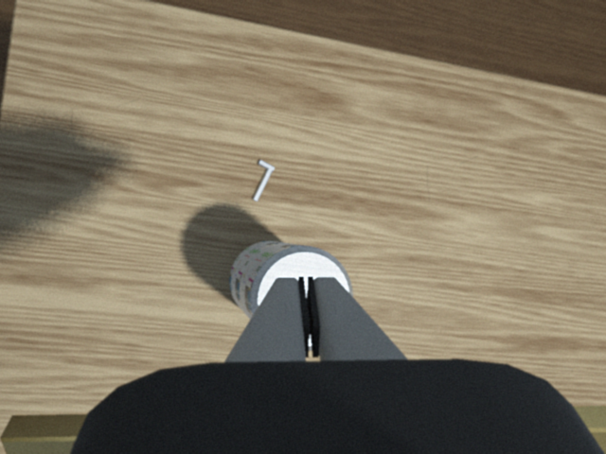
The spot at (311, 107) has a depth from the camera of 0.44 meters.
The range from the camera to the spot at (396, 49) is 1.38 meters.
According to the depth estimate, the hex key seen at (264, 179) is 0.43 meters from the camera.
